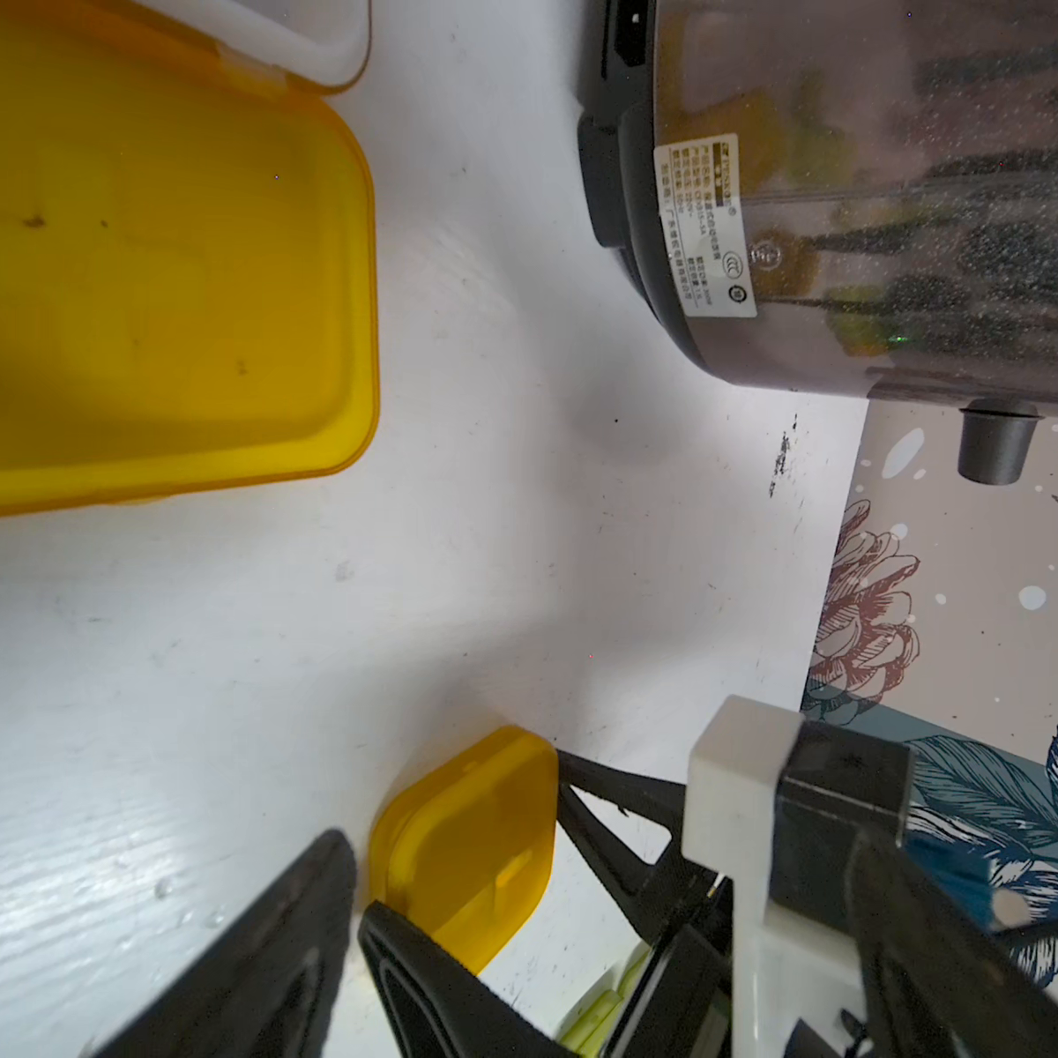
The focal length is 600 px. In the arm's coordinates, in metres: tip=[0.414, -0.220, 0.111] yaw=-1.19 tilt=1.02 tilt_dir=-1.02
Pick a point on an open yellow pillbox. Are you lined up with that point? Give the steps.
Open yellow pillbox: pixel (27, 257)
Spot straight below the gripper: (267, 673)
Offset right in the picture: about -0.024 m
Offset up in the picture: about 0.086 m
Picture right, in the arm's axes = (cos(yaw), sin(yaw)) = (cos(-1.19), sin(-1.19)) = (0.372, -0.928)
Picture up, in the arm's axes = (-sin(yaw), cos(yaw)) = (0.928, 0.372)
Move = offset right * picture right + offset up * picture up = -0.024 * (0.372, -0.928) + 0.086 * (0.928, 0.372) = (0.071, 0.054) m
Target = tip + move = (0.414, -0.220) + (0.071, 0.054) = (0.485, -0.166) m
Length of the move = sqrt(0.071^2 + 0.054^2) = 0.089 m
Lined up (within 0.02 m)? 0.089 >= 0.02, so no
